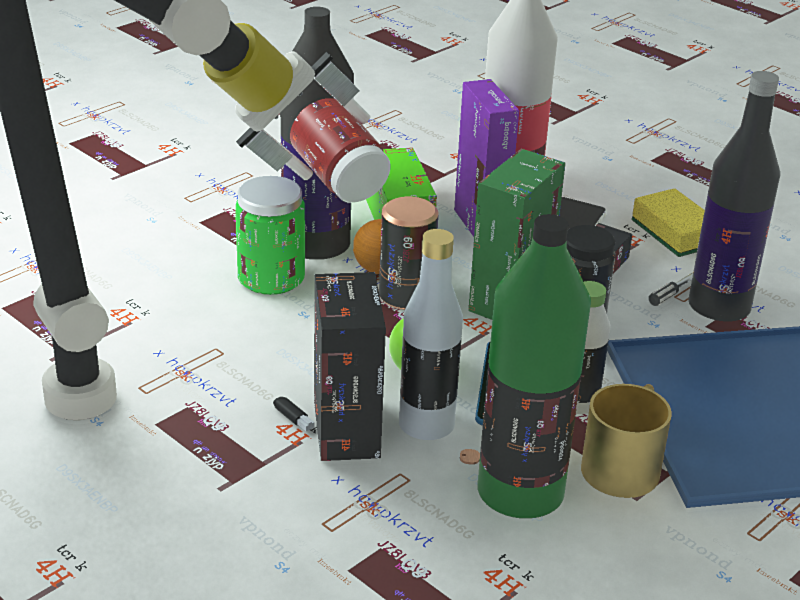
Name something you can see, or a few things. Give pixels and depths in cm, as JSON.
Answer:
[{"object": "bottle", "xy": [533, 377], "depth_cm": 127.0}, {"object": "box", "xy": [482, 142], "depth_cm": 172.1}]

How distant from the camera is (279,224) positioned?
161.6cm

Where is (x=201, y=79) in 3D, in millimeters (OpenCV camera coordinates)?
(-309, -343, 2166)

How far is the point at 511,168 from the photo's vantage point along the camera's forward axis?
62.74 inches

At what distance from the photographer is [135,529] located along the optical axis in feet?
4.372

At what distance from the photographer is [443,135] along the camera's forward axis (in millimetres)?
2039

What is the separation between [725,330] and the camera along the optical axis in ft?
5.409

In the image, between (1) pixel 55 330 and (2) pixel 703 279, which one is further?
(2) pixel 703 279

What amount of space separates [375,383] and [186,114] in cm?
82.8

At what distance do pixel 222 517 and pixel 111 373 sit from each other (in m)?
0.228

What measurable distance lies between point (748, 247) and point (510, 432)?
1.506 ft

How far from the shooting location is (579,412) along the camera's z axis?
150.5 centimetres

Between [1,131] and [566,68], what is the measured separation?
88.8 cm

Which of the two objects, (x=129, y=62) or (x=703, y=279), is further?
(x=129, y=62)

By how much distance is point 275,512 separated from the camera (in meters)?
1.359

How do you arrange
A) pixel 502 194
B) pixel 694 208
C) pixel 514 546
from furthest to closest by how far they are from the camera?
pixel 694 208, pixel 502 194, pixel 514 546

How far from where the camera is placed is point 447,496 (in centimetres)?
138.8

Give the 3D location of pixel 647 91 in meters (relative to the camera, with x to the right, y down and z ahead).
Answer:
(0.389, -0.328, 2.191)
